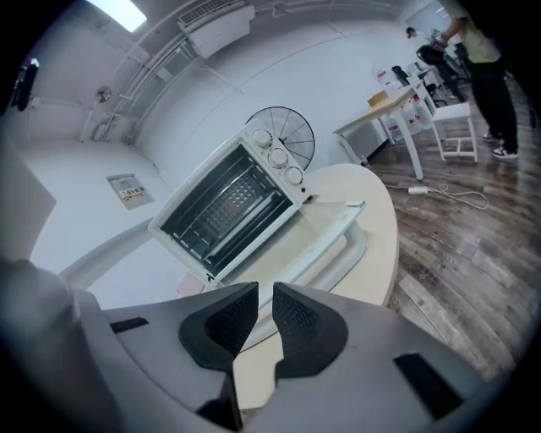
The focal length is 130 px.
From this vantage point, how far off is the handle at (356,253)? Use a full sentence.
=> The z-distance from the camera to the handle at (356,253) is 5.4 in.
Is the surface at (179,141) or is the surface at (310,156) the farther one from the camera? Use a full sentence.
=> Ranking the surface at (179,141) and the surface at (310,156) by depth, the farther comes out as the surface at (179,141).
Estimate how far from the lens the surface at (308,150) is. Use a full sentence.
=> The camera sees the surface at (308,150) at a depth of 44.3 in.
